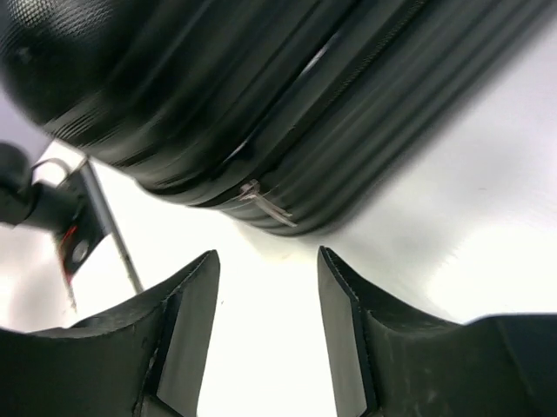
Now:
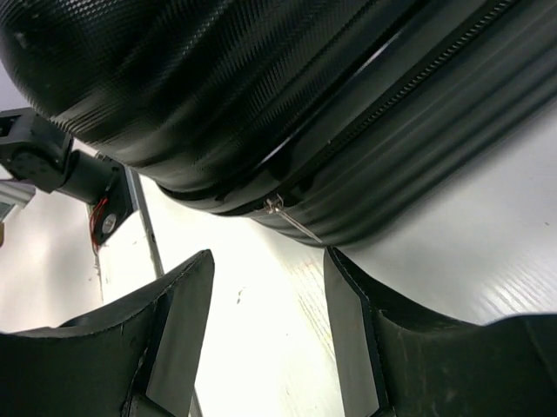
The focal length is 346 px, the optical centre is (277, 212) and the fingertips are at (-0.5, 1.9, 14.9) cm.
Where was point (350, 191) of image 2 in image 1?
[313, 179]
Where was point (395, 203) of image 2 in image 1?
[353, 187]
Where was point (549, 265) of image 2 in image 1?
[492, 245]
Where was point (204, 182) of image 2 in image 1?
[184, 175]
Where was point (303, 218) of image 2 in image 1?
[280, 203]
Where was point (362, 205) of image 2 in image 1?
[325, 192]
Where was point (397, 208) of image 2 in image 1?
[356, 192]
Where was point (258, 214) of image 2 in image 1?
[233, 203]
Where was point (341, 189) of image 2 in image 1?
[306, 178]
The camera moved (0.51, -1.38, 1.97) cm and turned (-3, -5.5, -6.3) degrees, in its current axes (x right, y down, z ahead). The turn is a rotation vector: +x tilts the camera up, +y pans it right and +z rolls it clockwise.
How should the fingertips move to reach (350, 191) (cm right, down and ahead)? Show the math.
Same point in image 1: (313, 179)
Lens distortion: small
With the camera's turn undone = (313, 179) rotated by (3, 5.5, 6.3) degrees = (352, 166)
Disparity in y = 166 - 191 = -25 px
Pixels from centre = 166 - 212 = -46 px
Depth = (focal length × move down - pixels from centre × move ahead) / disparity = (346 × (-1.38) - (-46) × 1.97) / (-25) = (-477.48 - (-90.62)) / (-25) = -386.86 / (-25) = 15.5 cm
Right of the camera = (x - centre x) × depth / focal length = (350 - 277) × 15.5 / 346 = 3.3 cm
Down from the camera = (y - centre y) × depth / focal length = (191 - 212) × 15.5 / 346 = -0.9 cm
Offset = (right, down, depth) - fingertips = (3.3, -0.9, 15.5) - (-0.5, 1.9, 14.9) = (3.8, -2.8, 0.6) cm
Between the fingers? no
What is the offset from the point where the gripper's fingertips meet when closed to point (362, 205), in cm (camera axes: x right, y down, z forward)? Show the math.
Same point in image 1: (325, 192)
Lens distortion: small
With the camera's turn undone = (325, 192) rotated by (3, 5.5, 6.3) degrees = (363, 181)
Disparity in y = 181 - 205 = -24 px
Pixels from centre = 181 - 212 = -31 px
Depth = (focal length × move down - pixels from centre × move ahead) / disparity = (346 × (-1.38) - (-31) × 1.97) / (-24) = (-477.48 - (-61.07)) / (-24) = -416.41 / (-24) = 17.4 cm
Right of the camera = (x - centre x) × depth / focal length = (362 - 277) × 17.4 / 346 = 4.3 cm
Down from the camera = (y - centre y) × depth / focal length = (205 - 212) × 17.4 / 346 = -0.4 cm
Offset = (right, down, depth) - fingertips = (4.3, -0.4, 17.4) - (-0.5, 1.9, 14.9) = (4.8, -2.3, 2.5) cm
Between the fingers? no
